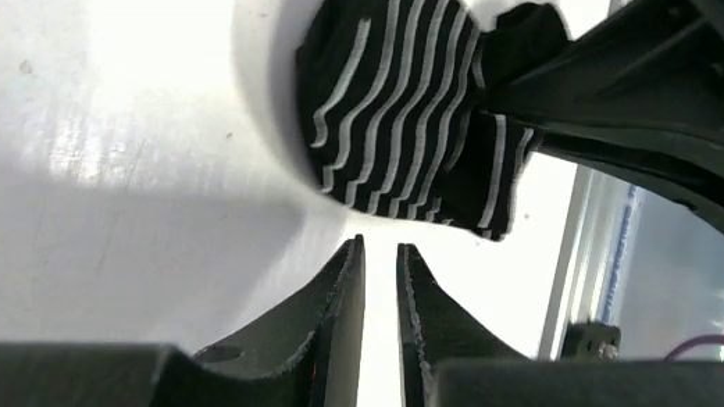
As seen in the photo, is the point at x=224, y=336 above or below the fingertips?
below

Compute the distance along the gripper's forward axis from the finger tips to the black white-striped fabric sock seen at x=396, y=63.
6.3 cm

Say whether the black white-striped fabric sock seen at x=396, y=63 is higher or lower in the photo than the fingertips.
higher

